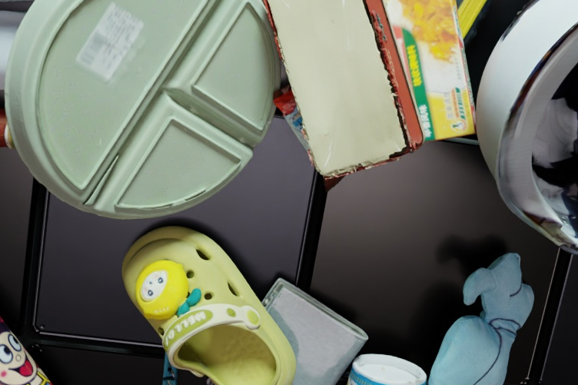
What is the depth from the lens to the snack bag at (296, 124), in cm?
62.7
